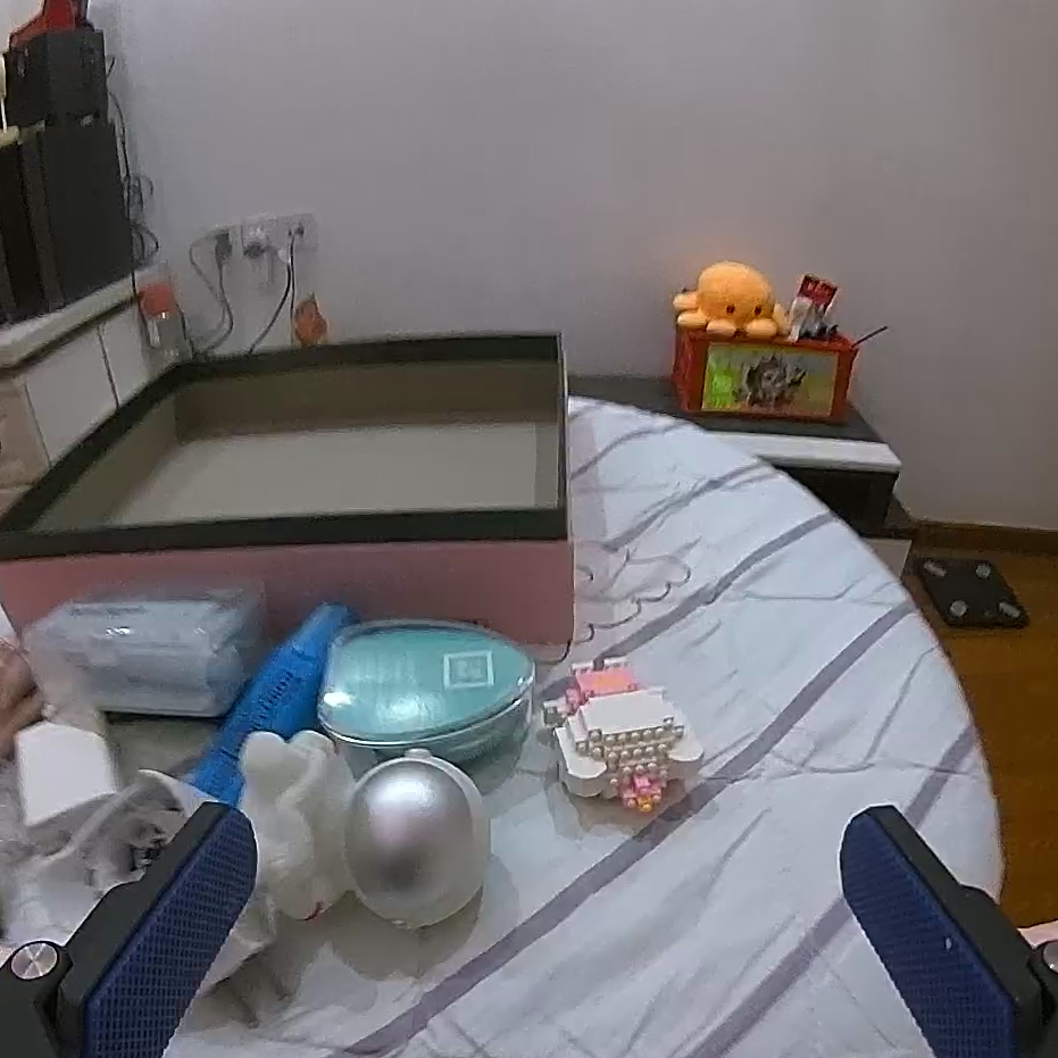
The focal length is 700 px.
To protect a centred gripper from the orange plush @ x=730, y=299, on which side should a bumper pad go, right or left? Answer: right
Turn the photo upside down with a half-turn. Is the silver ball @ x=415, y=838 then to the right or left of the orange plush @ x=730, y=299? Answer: right
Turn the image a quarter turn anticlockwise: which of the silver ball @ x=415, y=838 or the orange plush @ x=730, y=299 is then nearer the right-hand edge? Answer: the silver ball
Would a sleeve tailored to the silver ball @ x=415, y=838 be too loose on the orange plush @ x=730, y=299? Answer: no
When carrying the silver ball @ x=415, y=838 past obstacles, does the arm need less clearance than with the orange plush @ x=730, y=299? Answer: yes
